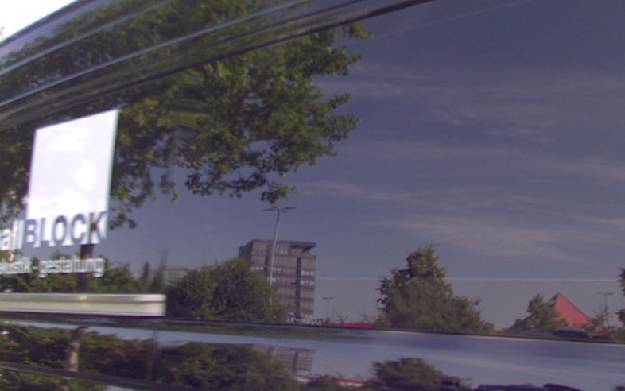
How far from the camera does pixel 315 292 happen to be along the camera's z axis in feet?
6.04

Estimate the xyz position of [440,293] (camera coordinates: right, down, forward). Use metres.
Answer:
(0.26, 0.20, 1.63)

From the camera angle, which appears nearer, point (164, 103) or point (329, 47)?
point (329, 47)

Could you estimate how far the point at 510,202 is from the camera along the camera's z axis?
5.16ft

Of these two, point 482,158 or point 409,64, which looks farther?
point 409,64

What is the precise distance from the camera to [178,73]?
2319 millimetres

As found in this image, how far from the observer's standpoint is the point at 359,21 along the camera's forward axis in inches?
73.6

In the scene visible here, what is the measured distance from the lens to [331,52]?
1.96 meters

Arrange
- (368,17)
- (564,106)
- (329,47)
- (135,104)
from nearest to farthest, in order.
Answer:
(564,106) < (368,17) < (329,47) < (135,104)

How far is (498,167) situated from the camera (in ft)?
5.14

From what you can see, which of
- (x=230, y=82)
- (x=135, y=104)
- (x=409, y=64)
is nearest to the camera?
(x=409, y=64)

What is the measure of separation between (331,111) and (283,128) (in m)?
0.18

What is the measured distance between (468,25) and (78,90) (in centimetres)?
139

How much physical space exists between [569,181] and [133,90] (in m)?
1.44

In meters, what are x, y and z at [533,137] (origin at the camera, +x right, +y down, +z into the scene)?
(0.43, -0.11, 1.58)

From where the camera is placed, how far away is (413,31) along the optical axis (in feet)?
6.14

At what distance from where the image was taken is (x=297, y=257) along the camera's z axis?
6.39 feet

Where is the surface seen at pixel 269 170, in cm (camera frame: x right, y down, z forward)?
(-11, -6, 203)

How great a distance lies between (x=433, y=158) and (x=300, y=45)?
533 millimetres

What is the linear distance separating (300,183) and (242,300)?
0.34 meters

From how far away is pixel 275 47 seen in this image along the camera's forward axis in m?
1.96

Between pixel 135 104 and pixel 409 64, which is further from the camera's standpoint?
pixel 135 104

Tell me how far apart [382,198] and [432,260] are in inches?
6.8
